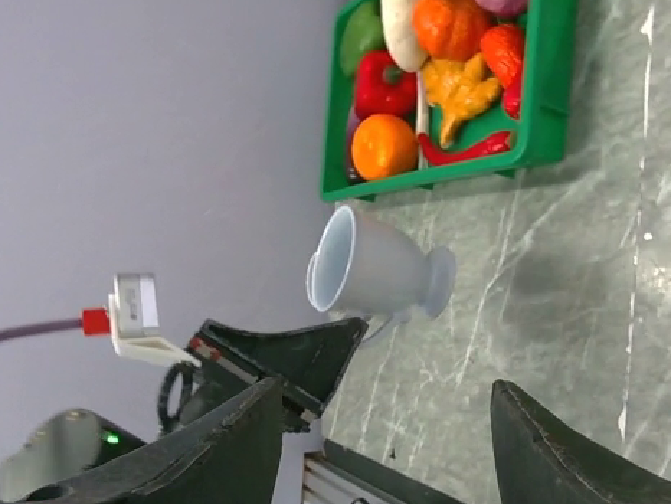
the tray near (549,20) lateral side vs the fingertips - right
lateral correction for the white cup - left
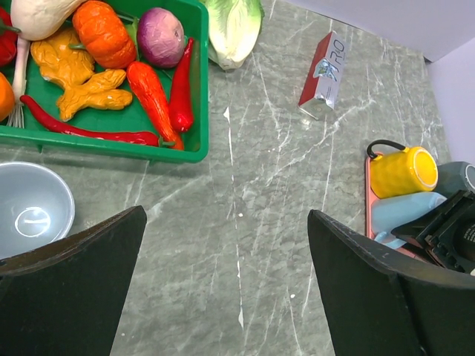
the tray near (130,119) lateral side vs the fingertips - left
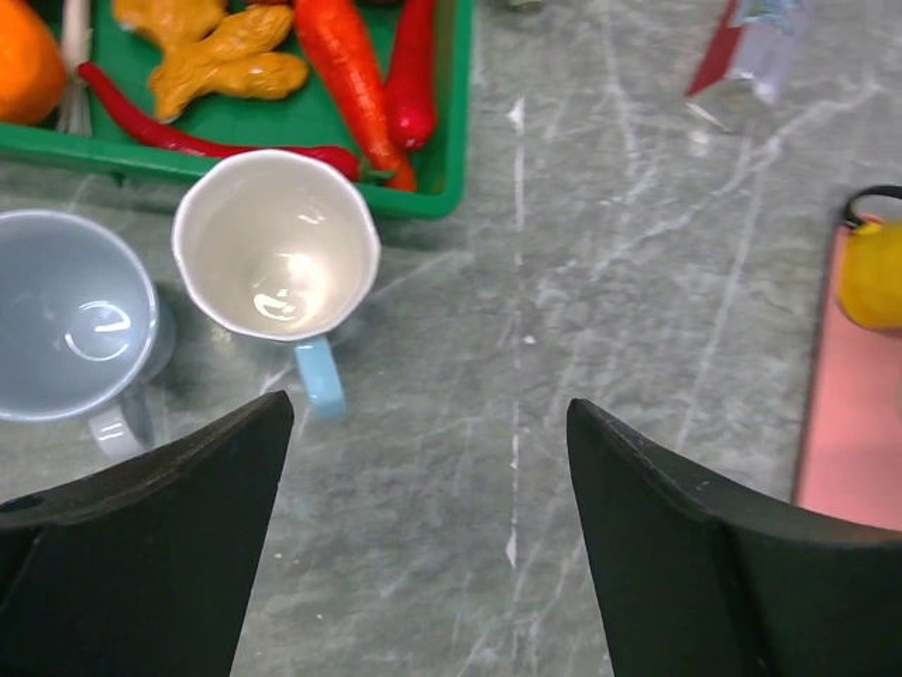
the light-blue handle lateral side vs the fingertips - left
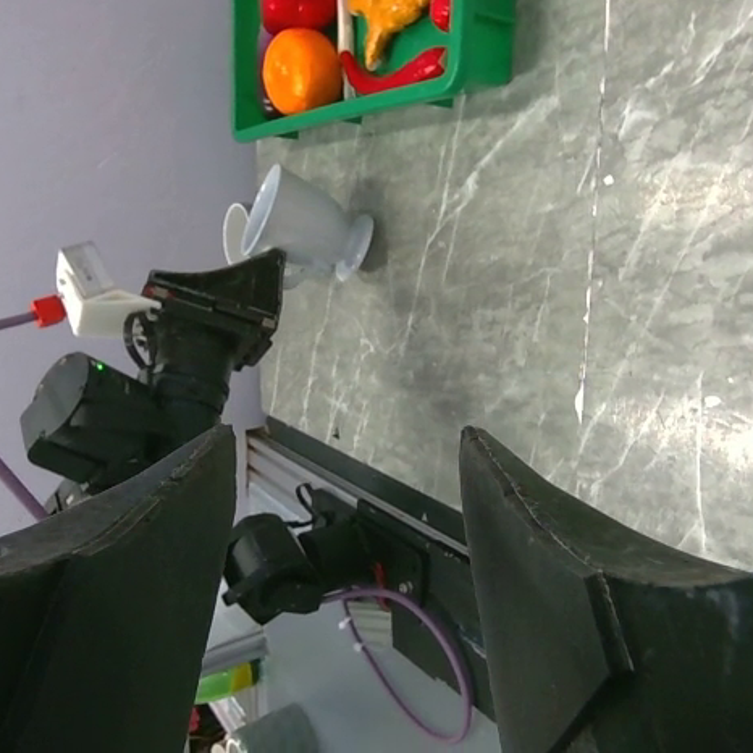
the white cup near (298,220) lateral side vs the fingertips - left
